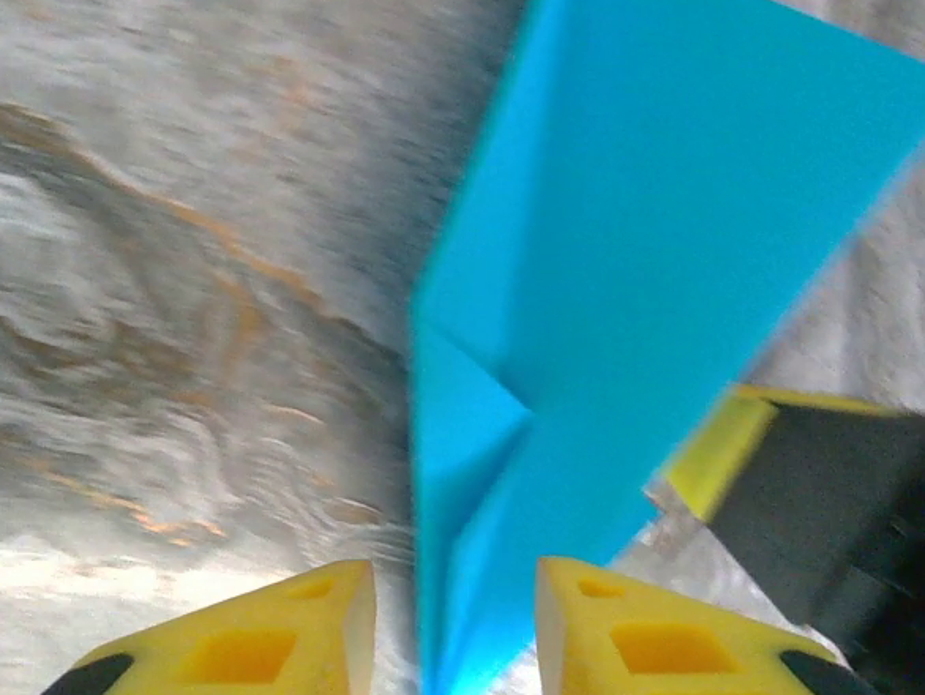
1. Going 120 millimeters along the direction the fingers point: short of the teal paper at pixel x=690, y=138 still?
no
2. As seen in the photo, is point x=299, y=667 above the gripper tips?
no
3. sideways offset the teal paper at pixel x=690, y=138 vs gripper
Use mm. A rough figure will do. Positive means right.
44
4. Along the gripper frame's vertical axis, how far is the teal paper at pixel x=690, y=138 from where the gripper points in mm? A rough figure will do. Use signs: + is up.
59
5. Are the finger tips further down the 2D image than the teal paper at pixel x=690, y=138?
yes
